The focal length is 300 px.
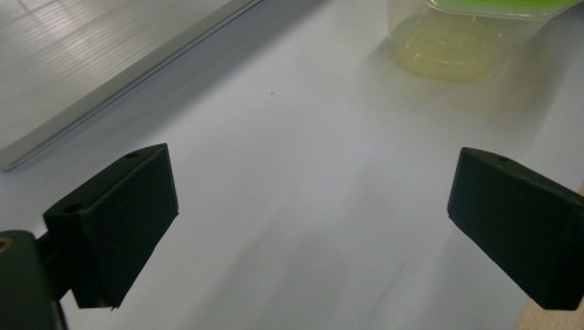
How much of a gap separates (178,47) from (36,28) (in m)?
0.109

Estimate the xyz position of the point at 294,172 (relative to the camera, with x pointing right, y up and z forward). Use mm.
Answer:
(1, -4, 159)

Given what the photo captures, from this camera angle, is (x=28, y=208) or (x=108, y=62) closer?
(x=28, y=208)

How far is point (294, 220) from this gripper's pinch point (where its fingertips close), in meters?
0.042

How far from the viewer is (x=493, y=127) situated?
0.550 ft

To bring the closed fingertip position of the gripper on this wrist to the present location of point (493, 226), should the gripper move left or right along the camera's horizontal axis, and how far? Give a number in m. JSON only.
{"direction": "right", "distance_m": 0.043}

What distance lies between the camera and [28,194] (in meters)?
0.160

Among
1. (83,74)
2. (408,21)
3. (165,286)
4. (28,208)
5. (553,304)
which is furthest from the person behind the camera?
(408,21)

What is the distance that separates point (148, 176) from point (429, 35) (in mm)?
213

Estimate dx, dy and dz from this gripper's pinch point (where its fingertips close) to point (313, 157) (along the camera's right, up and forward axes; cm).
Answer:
(0.2, 0.6, 5.1)

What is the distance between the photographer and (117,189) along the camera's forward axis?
0.226 feet

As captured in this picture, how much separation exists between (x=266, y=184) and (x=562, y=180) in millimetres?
149

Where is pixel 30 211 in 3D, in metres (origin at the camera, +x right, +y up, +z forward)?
(-0.136, -0.024, 0.154)

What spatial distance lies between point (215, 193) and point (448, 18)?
21.1 cm

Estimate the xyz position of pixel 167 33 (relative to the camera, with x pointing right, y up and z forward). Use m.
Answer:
(-0.086, 0.091, 0.205)

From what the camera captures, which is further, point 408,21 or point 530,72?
point 408,21

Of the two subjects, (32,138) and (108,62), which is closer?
(32,138)

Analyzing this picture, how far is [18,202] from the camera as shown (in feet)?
0.516

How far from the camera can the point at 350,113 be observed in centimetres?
17.8

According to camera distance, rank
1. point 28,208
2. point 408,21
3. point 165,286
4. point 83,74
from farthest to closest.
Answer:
point 408,21 → point 83,74 → point 28,208 → point 165,286

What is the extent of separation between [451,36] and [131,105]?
223mm

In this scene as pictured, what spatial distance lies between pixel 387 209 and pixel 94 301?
120mm

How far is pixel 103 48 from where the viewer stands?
0.656 ft

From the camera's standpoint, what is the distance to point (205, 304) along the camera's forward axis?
12.6 centimetres

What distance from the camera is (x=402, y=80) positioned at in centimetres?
19.0

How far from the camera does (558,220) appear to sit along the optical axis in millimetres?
62

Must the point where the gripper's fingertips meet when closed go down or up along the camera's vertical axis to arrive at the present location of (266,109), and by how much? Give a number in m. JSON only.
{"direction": "up", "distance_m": 0.036}
